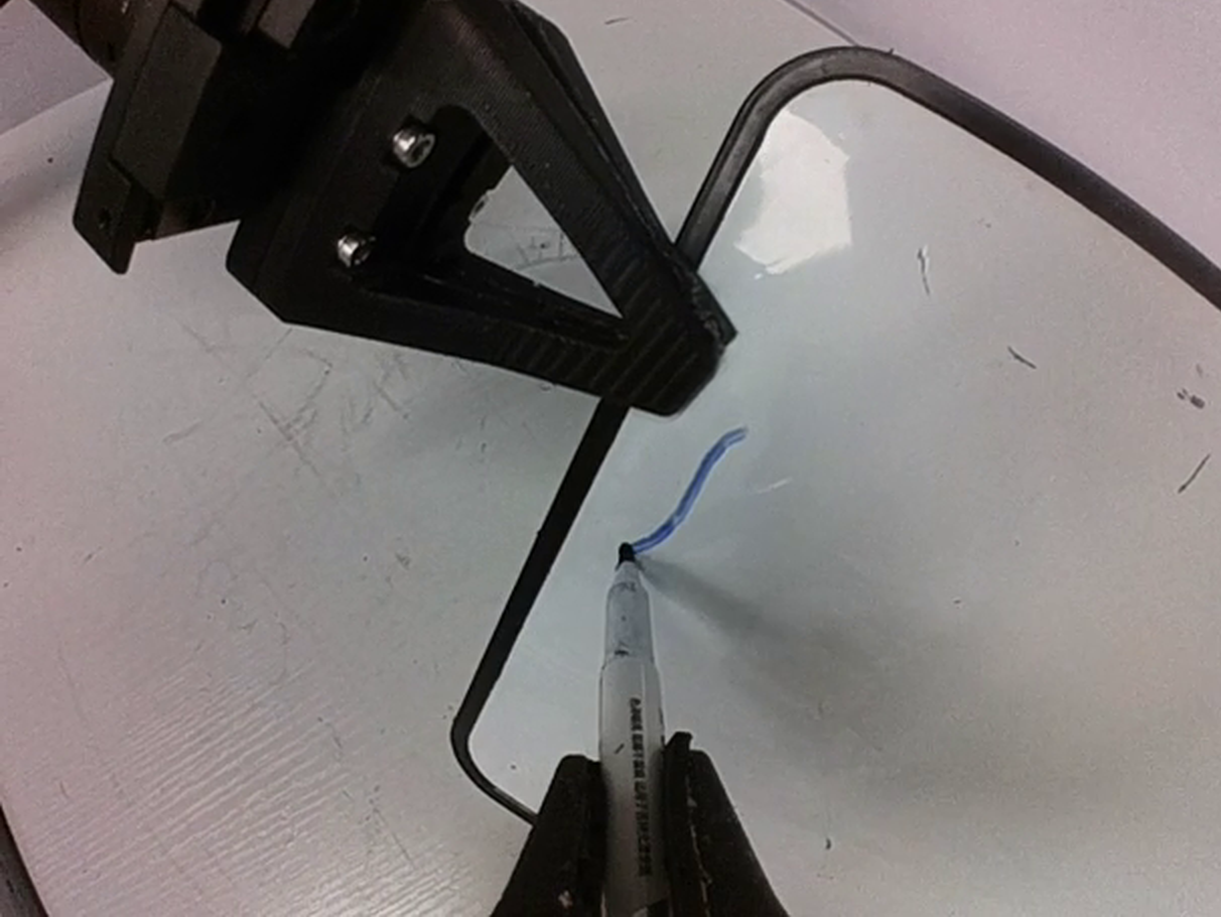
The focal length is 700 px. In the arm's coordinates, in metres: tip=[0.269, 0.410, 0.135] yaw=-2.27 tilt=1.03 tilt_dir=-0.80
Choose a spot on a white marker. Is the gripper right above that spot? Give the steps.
White marker: at (629, 676)
Spot straight below the gripper: (645, 784)
Gap right in the picture ≈ -0.001 m
Gap up in the picture ≈ 0.017 m
Picture right, in the arm's axes = (cos(yaw), sin(yaw)) = (cos(-2.27), sin(-2.27)) = (-0.644, -0.765)
Picture up, in the arm's axes = (-sin(yaw), cos(yaw)) = (0.765, -0.644)
Move = gap right * picture right + gap up * picture up = -0.001 * (-0.644, -0.765) + 0.017 * (0.765, -0.644) = (0.014, -0.010) m
Target = tip + move = (0.269, 0.410) + (0.014, -0.010) = (0.283, 0.400) m
Distance to move = sqrt(0.014^2 + (-0.010)^2) = 0.017 m
Lined up (within 0.02 m)? 0.017 < 0.02, so yes
